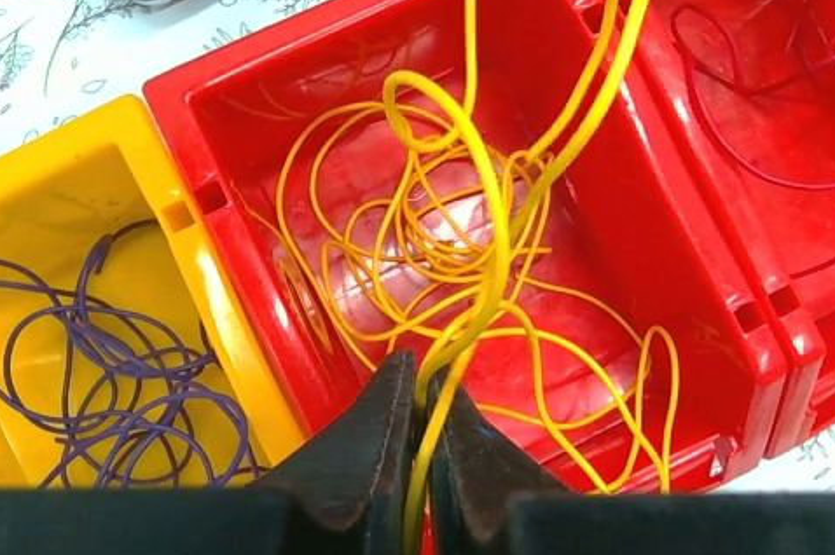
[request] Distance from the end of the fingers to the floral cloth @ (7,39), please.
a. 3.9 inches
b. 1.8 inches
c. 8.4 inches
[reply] c
